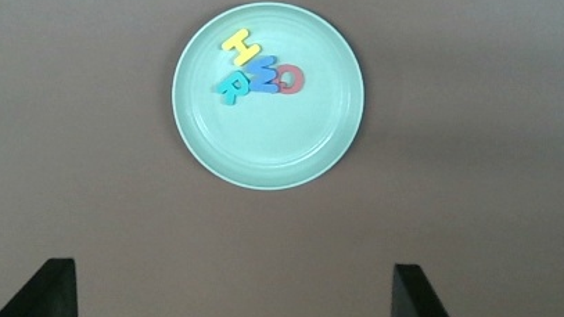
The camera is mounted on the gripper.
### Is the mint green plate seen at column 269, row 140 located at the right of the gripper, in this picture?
yes

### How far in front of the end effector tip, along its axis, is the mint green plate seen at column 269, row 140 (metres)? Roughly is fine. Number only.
0.42

